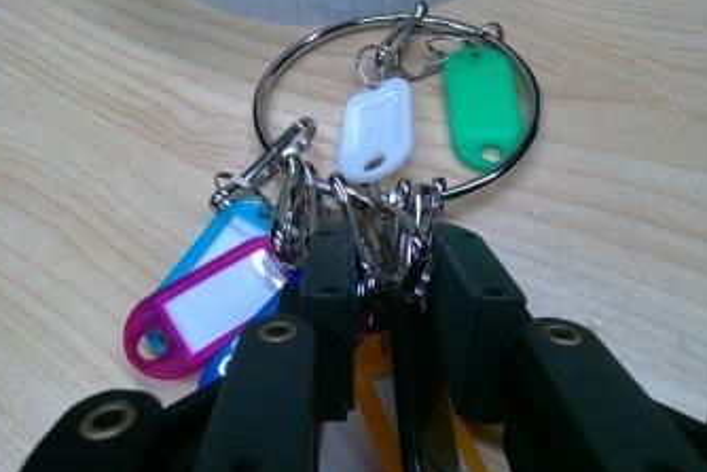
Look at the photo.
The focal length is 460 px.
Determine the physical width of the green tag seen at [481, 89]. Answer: 0.022 metres
